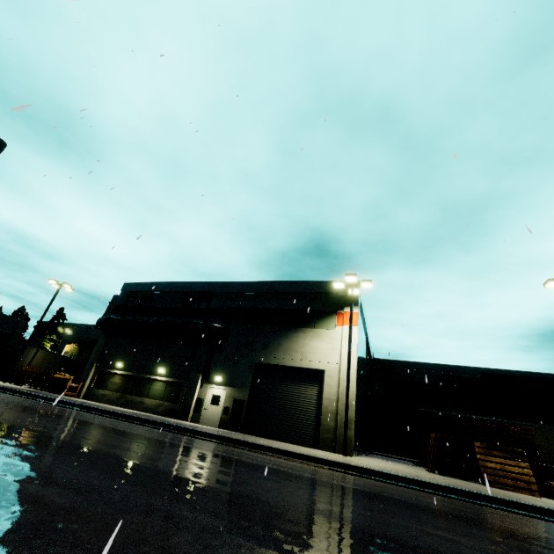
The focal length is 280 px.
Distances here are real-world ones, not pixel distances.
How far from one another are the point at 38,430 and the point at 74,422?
10.7ft

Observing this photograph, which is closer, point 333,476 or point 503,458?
point 333,476

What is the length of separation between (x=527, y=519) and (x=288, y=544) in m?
8.78

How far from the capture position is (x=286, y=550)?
9.25 ft

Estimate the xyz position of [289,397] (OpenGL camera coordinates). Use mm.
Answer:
(840, -8042, -18407)

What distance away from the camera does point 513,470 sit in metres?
12.4

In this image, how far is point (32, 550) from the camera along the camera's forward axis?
2.02m

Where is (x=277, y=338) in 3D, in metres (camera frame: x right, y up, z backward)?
(0.04, -4.69, -20.39)

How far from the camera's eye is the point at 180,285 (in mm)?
25859

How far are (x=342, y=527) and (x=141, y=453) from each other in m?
4.78

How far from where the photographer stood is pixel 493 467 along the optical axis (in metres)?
12.6

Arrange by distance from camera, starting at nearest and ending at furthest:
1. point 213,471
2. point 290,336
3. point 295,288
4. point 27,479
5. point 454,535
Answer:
1. point 27,479
2. point 454,535
3. point 213,471
4. point 290,336
5. point 295,288

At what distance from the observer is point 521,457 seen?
12748 millimetres

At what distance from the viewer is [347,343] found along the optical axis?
60.4ft

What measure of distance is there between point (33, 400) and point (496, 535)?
20.8 meters

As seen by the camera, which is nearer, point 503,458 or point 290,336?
point 503,458

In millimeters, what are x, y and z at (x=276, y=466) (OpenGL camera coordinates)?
(-12, -5728, -8356)

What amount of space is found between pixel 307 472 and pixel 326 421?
9.16 meters

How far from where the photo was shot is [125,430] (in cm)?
1009

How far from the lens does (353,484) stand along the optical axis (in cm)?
765

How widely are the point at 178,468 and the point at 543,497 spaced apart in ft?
53.0

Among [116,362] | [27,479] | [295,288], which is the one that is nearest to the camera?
[27,479]

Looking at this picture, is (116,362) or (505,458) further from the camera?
(116,362)
